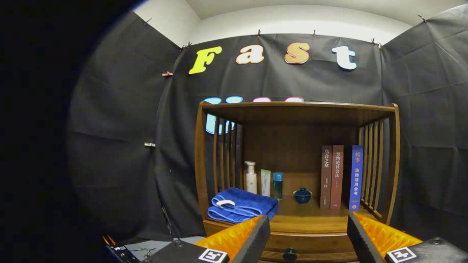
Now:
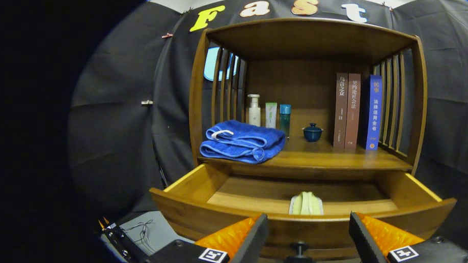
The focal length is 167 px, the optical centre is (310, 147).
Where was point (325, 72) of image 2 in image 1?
[313, 137]
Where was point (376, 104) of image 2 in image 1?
[357, 172]
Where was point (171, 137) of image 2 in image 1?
[173, 180]
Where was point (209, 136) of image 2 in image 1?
[214, 203]
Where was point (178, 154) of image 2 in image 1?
[180, 195]
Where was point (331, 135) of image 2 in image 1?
[318, 197]
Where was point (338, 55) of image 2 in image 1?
[324, 123]
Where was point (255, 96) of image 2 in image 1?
[251, 164]
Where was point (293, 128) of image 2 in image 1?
[286, 190]
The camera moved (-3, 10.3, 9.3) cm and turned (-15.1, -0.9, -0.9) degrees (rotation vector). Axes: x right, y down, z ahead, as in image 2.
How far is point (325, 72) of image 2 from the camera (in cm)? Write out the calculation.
In image 1: (313, 137)
Lens distortion: too large to triangulate
Depth ≈ 60.0 cm
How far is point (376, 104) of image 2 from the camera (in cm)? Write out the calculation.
In image 1: (357, 172)
Lens distortion: too large to triangulate
Depth ≈ 46.1 cm
